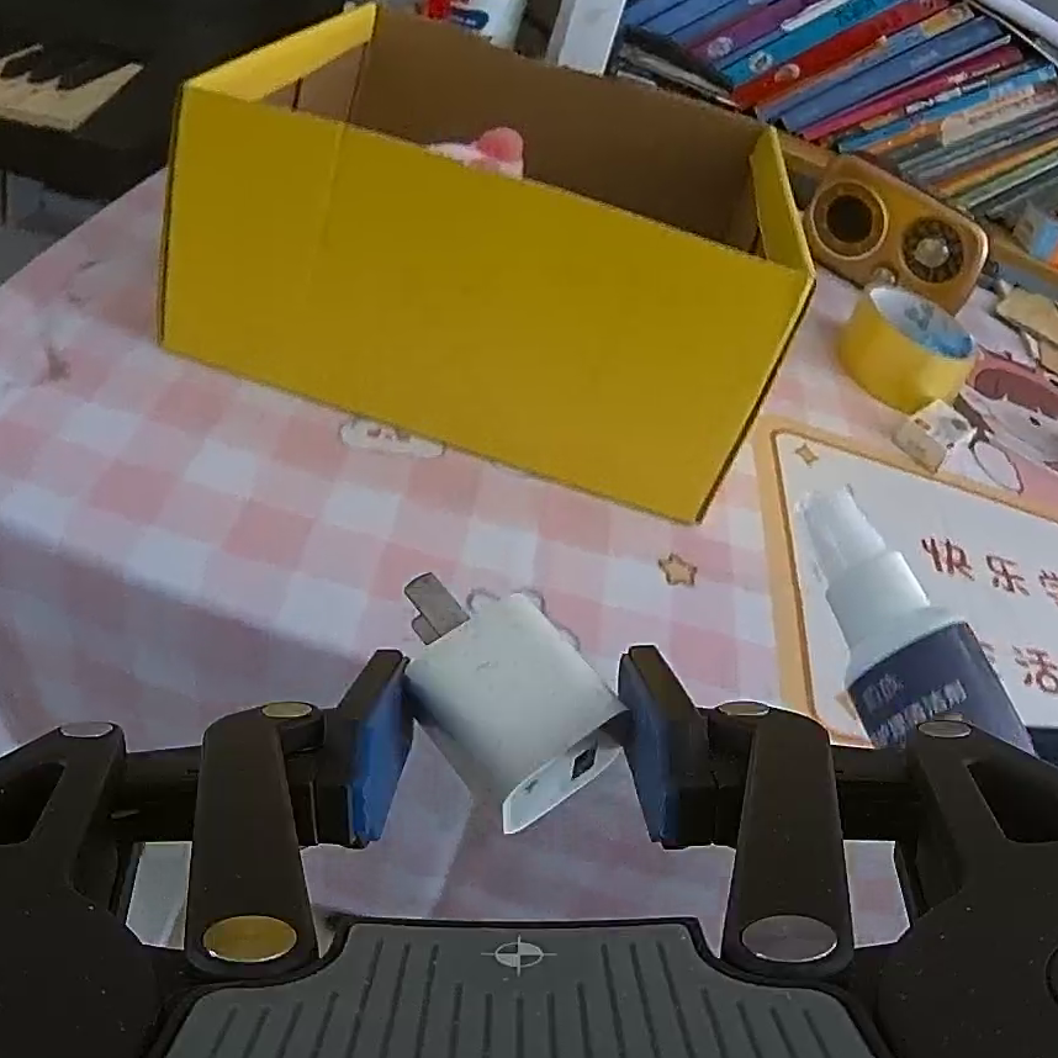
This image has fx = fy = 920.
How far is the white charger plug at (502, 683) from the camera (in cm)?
14.1
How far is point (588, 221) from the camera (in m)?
0.303
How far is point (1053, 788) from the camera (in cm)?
7.7
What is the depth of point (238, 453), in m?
0.333
